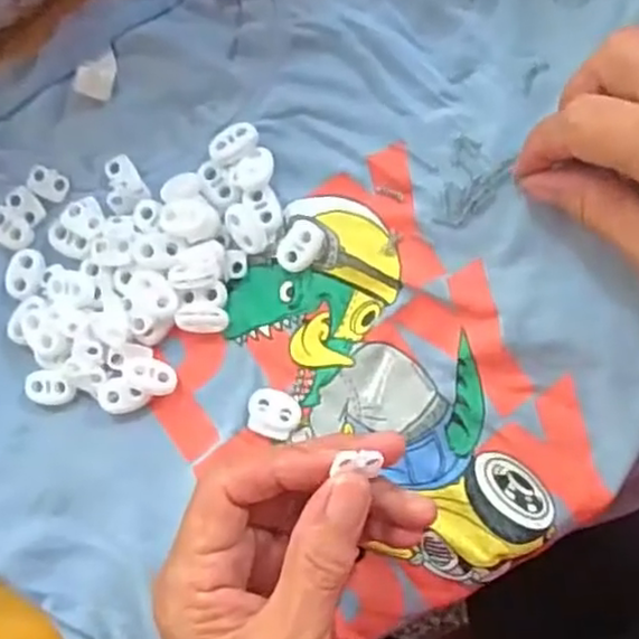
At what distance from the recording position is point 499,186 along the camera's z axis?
0.316m

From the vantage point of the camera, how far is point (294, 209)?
12.73 inches

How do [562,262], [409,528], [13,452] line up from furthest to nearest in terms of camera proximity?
1. [13,452]
2. [562,262]
3. [409,528]

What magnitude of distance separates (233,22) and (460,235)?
13.9 cm

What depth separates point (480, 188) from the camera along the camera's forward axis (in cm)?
31.7

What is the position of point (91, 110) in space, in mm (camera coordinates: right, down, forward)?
(-102, -94, 342)

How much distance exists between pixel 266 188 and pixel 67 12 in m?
0.124

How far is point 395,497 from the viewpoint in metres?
0.273

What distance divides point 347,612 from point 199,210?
0.177 m

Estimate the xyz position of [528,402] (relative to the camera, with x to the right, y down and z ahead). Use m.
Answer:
(0.086, 0.034, 0.306)

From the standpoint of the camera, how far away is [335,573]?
0.819 ft

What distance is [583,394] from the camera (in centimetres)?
30.1

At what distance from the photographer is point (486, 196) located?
12.47 inches

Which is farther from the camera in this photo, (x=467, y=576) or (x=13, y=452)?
(x=13, y=452)

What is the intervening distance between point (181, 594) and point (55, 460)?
11.3 centimetres

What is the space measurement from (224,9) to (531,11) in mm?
134

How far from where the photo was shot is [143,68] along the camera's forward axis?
34.1cm

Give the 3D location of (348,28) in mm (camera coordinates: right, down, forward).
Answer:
(13, -125, 324)

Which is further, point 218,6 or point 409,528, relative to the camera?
point 218,6

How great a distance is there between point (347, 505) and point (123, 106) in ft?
0.671

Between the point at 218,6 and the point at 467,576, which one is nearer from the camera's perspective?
the point at 467,576

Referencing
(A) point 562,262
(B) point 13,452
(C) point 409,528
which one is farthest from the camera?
(B) point 13,452

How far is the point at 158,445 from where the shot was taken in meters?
0.331
